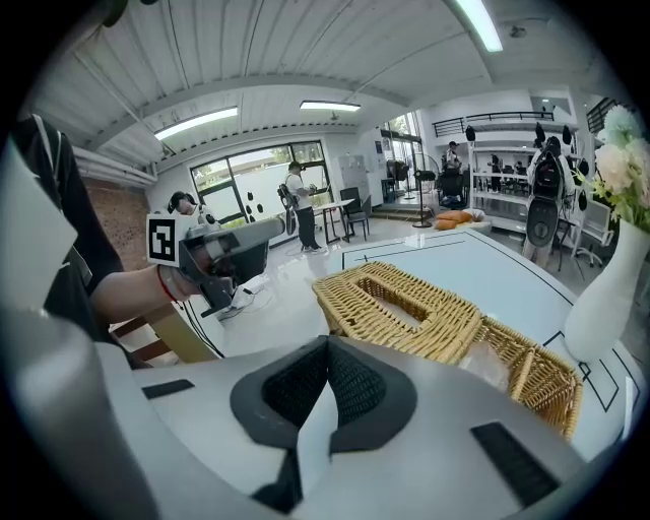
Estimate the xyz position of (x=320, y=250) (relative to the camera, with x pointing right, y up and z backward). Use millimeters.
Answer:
(-150, 219, -3015)

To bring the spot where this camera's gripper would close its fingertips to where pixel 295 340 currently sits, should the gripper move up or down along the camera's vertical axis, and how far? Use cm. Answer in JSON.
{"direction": "down", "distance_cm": 68.2}

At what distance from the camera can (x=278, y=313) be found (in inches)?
66.11

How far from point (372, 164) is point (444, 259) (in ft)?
17.22

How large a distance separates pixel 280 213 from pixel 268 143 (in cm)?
187.2

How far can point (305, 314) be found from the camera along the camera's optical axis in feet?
5.21

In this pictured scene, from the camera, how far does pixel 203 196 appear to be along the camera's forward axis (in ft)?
9.85

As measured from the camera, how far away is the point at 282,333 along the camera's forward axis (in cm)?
141.0

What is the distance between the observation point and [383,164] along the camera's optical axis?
15.045 ft

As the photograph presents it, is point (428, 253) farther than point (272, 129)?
No

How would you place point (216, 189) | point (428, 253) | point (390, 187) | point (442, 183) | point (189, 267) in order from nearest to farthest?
point (189, 267) < point (428, 253) < point (442, 183) < point (216, 189) < point (390, 187)

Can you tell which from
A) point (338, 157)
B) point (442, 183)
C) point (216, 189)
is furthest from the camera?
point (338, 157)

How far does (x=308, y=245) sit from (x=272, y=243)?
1.47m

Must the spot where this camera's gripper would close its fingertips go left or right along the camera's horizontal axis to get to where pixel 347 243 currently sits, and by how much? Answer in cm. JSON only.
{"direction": "right", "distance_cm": 40.1}

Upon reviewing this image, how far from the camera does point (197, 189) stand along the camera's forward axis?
113.01 inches

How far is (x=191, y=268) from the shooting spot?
0.513ft

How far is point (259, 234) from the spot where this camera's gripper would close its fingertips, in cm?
14.7

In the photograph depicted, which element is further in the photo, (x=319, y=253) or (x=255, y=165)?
(x=255, y=165)

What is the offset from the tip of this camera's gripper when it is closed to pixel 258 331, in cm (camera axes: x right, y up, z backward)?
(-74.1, -70.4, -137.5)

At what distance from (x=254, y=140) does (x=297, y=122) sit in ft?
3.70

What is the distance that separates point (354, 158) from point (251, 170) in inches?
110.90

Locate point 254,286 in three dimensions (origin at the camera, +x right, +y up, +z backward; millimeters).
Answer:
(-1202, -418, -2341)

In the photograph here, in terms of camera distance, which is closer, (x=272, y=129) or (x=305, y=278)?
(x=305, y=278)

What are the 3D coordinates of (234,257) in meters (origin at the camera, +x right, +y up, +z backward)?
(-0.147, 0.006, -0.218)

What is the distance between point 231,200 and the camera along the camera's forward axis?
11.032 feet

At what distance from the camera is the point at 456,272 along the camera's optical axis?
0.33 meters

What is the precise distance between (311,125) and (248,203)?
2.67 metres
